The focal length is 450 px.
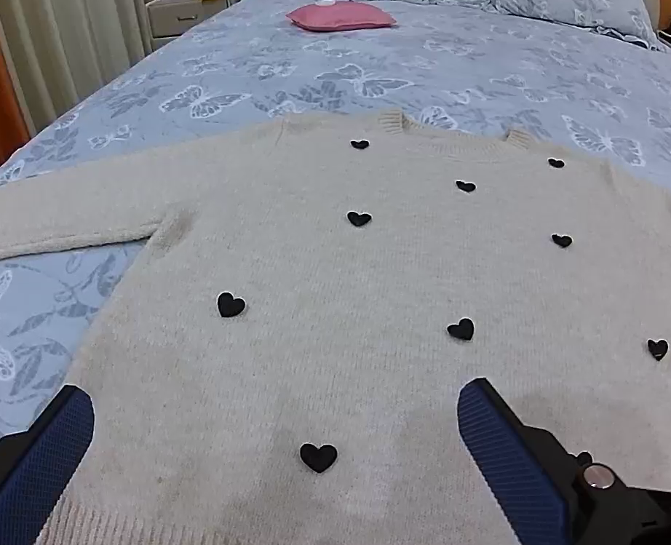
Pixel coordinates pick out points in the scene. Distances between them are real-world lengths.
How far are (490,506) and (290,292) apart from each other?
0.192 metres

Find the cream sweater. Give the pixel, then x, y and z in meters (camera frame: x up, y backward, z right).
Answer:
(346, 327), at (-0.036, -0.289, 0.008)

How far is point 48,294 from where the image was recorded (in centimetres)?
31.4

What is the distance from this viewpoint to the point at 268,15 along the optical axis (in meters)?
1.072

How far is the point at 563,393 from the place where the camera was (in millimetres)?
251

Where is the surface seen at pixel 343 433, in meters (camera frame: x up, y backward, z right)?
(-0.088, -0.235, 0.006)

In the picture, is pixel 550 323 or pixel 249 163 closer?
pixel 550 323

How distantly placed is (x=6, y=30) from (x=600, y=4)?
193.3cm

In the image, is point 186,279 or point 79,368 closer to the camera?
point 79,368

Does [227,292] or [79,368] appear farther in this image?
[227,292]

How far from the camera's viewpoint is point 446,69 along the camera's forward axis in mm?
722

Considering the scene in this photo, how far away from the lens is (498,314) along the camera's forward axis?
0.298 m

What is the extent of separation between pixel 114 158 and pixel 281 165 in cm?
20.5

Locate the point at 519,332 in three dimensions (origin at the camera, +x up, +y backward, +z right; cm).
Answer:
(-4.1, -28.7, 12.7)

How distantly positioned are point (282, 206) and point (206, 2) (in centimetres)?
172.1

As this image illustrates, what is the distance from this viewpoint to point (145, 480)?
0.205 metres

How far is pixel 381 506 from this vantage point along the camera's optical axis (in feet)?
0.678

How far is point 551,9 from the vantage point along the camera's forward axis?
115.9 centimetres
